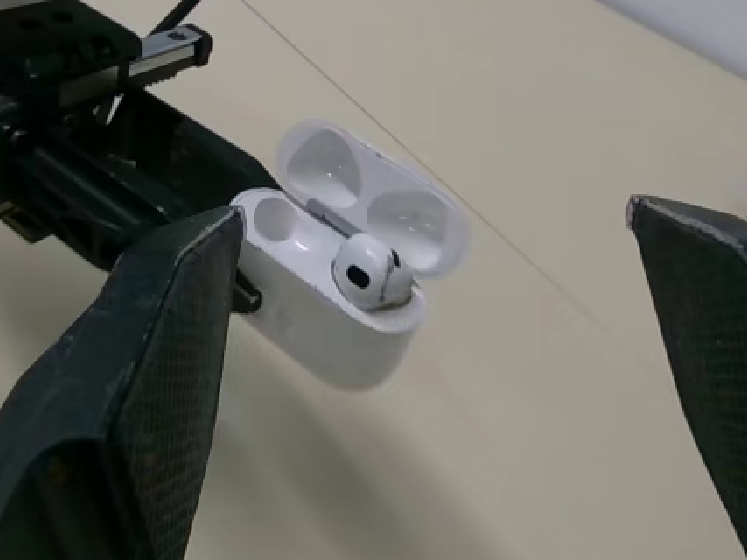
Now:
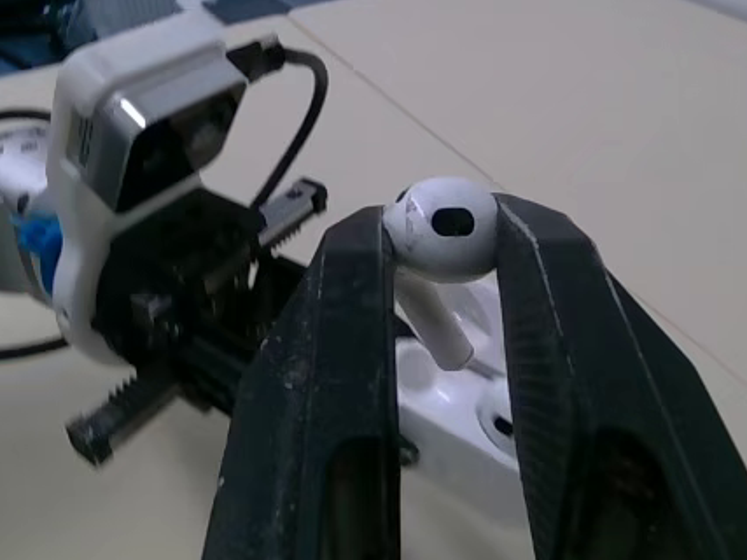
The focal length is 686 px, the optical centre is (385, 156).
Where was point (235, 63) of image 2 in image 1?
moved
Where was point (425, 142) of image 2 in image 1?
[294, 62]
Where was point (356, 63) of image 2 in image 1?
out of view
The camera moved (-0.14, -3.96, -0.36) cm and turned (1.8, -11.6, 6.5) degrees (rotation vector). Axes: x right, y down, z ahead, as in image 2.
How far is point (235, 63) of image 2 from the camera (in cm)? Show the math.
In image 1: it moved, so can't triangulate
Depth ≈ 19.5 cm
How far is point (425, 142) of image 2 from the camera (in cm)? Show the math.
In image 1: (294, 62)
Lens distortion: small
With the camera's turn undone = (294, 62) rotated by (-1.8, 11.6, -6.5) degrees = (425, 87)
Parallax in y = 87 - 142 = -55 px
Pixels from centre = 87 - 156 = -69 px
Depth = (focal length · move down - pixels from centre · move ahead) / parallax = (686 · (-3.96) - (-69) · (-0.36)) / (-55) = (-2716.56 - 24.84) / (-55) = -2741.4 / (-55) = 49.8 cm
